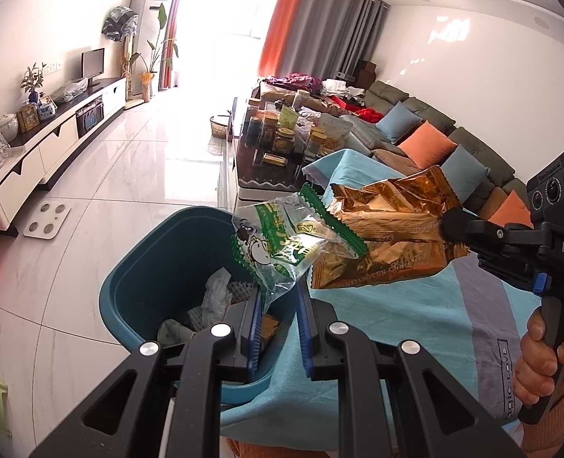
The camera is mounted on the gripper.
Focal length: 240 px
Is point (x=413, y=393) nearer to the camera than point (x=251, y=128), or the other way round? Tell me briefly. The closer one is point (x=413, y=393).
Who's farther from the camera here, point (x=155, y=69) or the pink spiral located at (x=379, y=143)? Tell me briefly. I can't spot any pink spiral.
hey which is further back, the teal cloth located at (x=410, y=322) or point (x=299, y=74)
Tell me briefly. Point (x=299, y=74), it's more distant.
